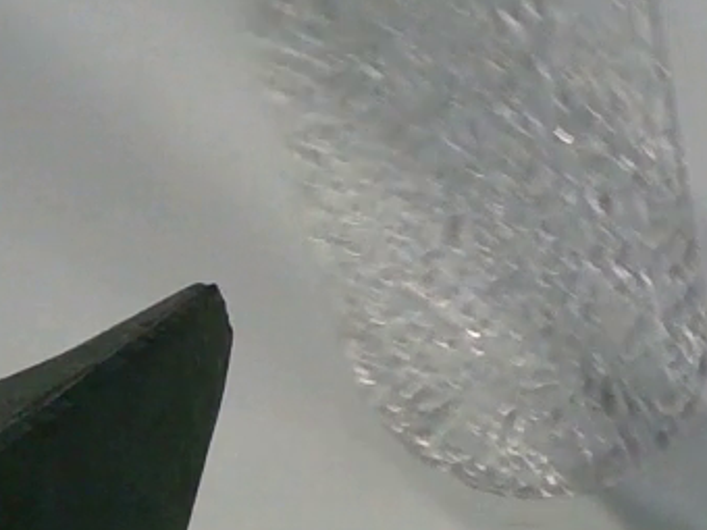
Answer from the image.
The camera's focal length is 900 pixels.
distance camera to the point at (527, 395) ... 29.7 centimetres.
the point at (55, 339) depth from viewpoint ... 34.0 centimetres.
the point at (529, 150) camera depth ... 26.1 centimetres.
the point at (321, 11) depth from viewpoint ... 26.0 centimetres.
